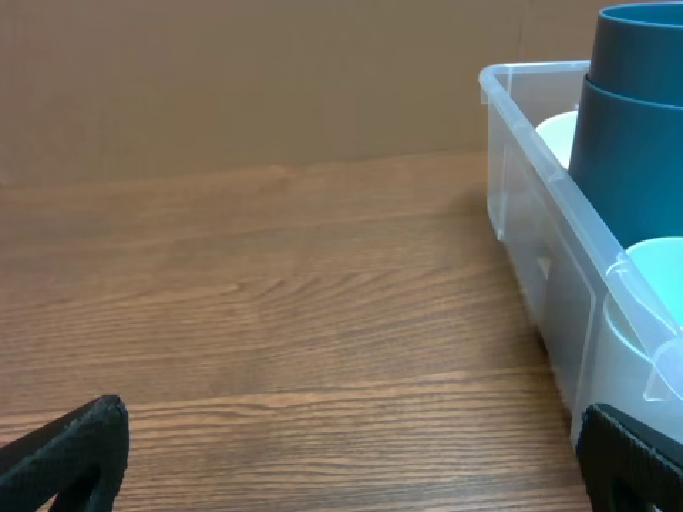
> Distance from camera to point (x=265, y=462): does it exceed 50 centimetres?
Nope
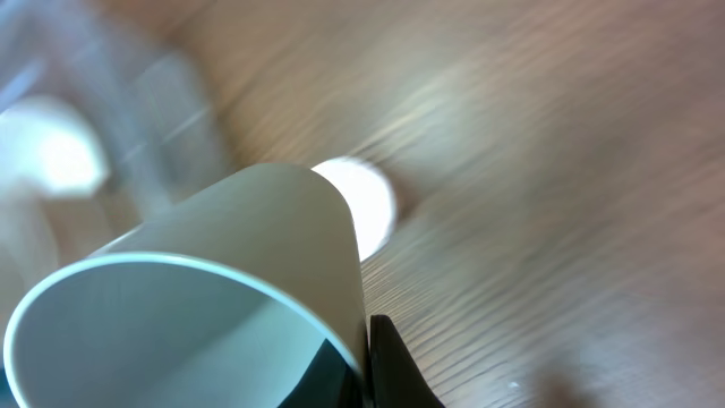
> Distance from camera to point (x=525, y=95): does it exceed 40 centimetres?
Nope
